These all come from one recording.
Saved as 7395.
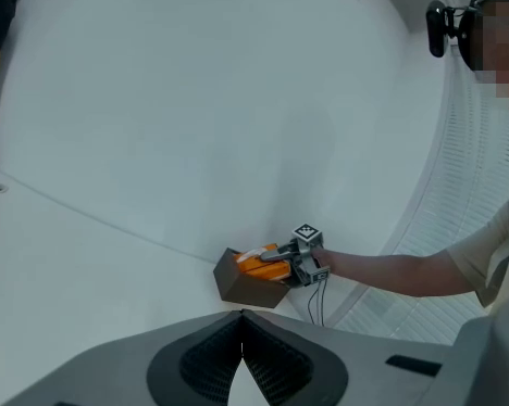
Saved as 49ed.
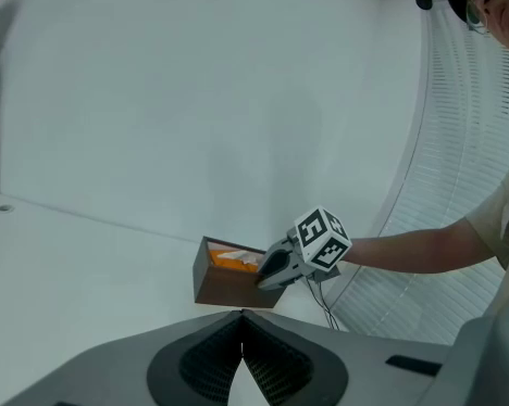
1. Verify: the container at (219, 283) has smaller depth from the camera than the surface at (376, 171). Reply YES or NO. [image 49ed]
YES
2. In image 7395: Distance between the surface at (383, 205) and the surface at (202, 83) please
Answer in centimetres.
81.1 cm
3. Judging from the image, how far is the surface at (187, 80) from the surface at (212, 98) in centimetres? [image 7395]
8.4 cm
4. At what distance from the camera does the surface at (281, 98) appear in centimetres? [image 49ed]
50.9 cm
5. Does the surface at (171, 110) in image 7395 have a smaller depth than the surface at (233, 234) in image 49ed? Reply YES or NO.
YES
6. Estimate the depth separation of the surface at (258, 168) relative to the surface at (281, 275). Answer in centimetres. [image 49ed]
26.8 cm
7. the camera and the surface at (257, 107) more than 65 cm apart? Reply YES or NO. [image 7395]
NO
